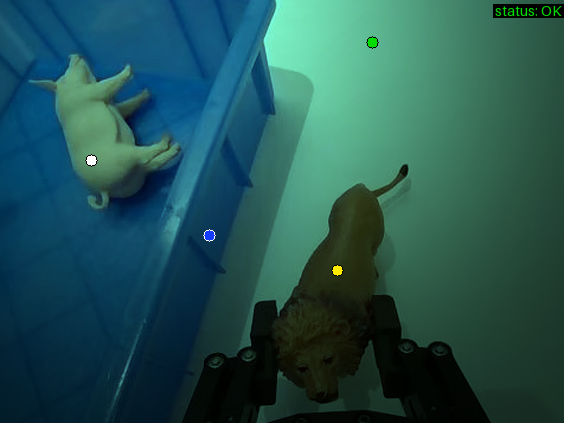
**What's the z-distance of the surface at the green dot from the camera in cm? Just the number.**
27.9

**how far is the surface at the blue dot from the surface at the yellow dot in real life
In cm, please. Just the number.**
6.3

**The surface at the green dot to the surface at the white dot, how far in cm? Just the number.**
17.4

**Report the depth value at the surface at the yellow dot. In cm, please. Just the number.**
17.4

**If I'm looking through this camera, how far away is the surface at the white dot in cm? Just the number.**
22.5

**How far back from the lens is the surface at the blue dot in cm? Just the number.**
20.7

